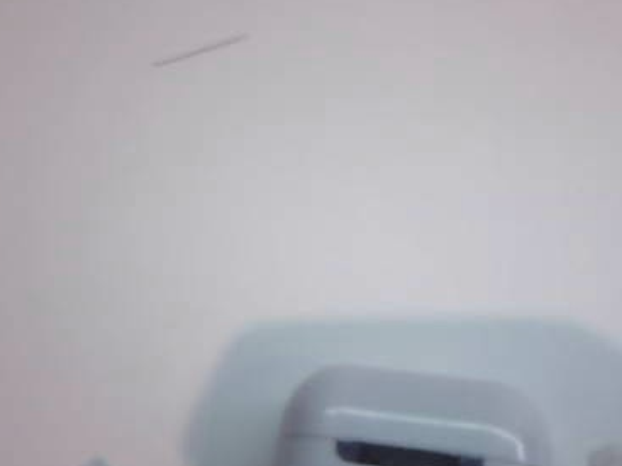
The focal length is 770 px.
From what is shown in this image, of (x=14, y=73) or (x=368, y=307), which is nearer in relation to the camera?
(x=368, y=307)

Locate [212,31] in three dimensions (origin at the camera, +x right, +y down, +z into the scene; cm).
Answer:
(-2.3, -4.8, 18.6)

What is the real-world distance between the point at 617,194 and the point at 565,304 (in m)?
0.027

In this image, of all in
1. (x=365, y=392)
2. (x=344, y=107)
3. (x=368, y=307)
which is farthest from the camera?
(x=344, y=107)

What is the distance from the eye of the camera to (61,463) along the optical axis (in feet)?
0.476

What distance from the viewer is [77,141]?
0.177 m

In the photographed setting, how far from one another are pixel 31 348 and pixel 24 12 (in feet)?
0.290

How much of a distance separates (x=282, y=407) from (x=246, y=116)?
0.067m

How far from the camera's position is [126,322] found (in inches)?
6.13

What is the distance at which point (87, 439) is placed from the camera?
146mm

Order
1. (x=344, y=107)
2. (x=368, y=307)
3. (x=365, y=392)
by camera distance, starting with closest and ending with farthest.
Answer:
1. (x=365, y=392)
2. (x=368, y=307)
3. (x=344, y=107)

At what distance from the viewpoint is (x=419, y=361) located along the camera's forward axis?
0.144m

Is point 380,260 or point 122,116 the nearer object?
point 380,260

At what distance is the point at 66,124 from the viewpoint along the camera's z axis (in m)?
0.179

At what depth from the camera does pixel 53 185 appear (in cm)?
17.3

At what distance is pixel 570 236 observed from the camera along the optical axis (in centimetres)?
15.2

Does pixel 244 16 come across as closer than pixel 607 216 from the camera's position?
No

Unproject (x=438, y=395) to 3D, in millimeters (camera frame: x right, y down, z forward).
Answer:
(22, 28, 131)

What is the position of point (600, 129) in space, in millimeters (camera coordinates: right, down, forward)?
(62, -22, 161)

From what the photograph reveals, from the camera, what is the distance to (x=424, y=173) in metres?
0.162

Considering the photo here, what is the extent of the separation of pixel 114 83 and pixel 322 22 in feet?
0.167

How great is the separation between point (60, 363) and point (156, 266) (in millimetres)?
26

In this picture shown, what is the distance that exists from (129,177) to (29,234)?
2.4 centimetres
